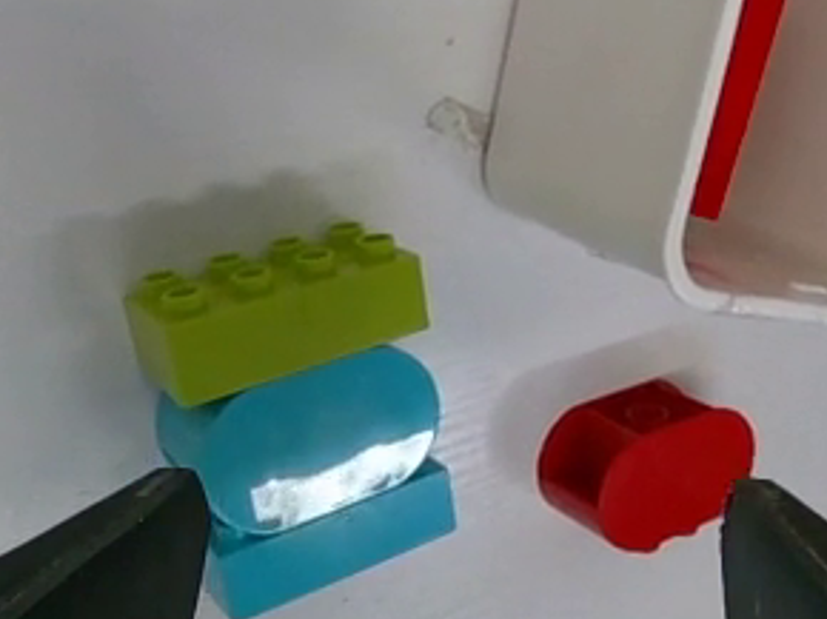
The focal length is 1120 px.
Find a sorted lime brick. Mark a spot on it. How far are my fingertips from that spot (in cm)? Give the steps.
Where the fingertips would meet: pixel (444, 501), depth: about 14.9 cm
Sorted lime brick: pixel (240, 323), depth: about 24.8 cm
Ahead = object depth - fingertip depth = 24.8 - 14.9 = 9.9 cm
Right of the fingertips: about -4.9 cm
Down from the fingertips: about -2.8 cm
Total distance = sqrt(ahead^2 + right^2 + down^2) = sqrt(9.9^2 + (-4.9)^2 + (-2.8)^2) = 11.4 cm
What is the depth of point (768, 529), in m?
0.12
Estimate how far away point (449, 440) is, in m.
0.33
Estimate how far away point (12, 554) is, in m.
0.11
